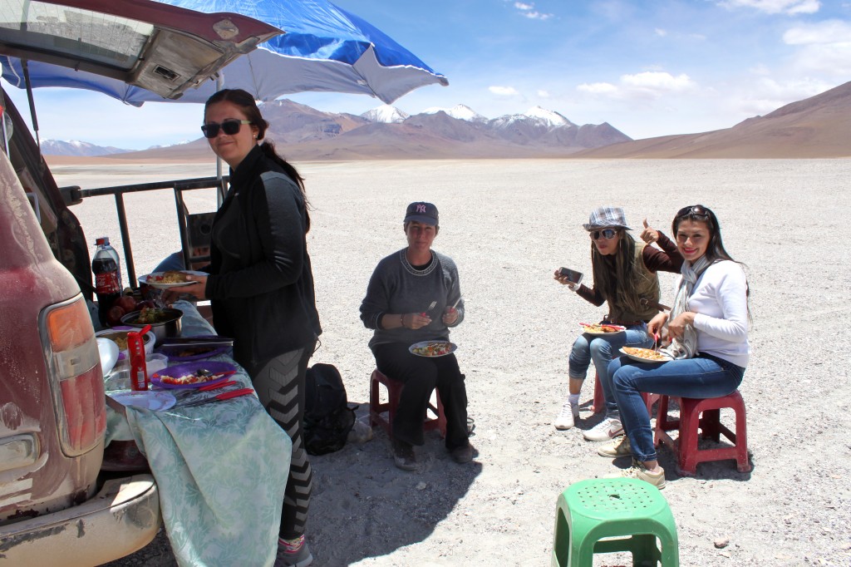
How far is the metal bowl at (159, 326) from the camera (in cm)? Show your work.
Edge pixels: (121, 323), (181, 323)
Physical size ≈ 26.8 cm
Size in the image = 181 - 121 = 60 px
Focal length ≈ 660 px
Depth = focal length · physical size / size in the image = 660 · 26.8 / 60 = 294.8 cm
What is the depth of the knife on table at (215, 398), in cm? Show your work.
Edge pixels: (178, 403), (252, 388)
Physical size ≈ 25.5 cm
Size in the image = √((252 - 178)² + (403 - 388)²) = 76 px
Depth = focal length · physical size / size in the image = 660 · 25.5 / 76 = 221.4 cm
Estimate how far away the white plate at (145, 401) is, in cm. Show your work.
Edge pixels: (111, 397), (176, 398)
Physical size ≈ 21.3 cm
Size in the image = √((176 - 111)² + (398 - 397)²) = 65 px
Depth = focal length · physical size / size in the image = 660 · 21.3 / 65 = 216.3 cm
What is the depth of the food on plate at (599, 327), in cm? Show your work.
Edge pixels: (581, 327), (625, 329)
Physical size ≈ 27.6 cm
Size in the image = √((625 - 581)² + (329 - 327)²) = 44 px
Depth = focal length · physical size / size in the image = 660 · 27.6 / 44 = 414.0 cm
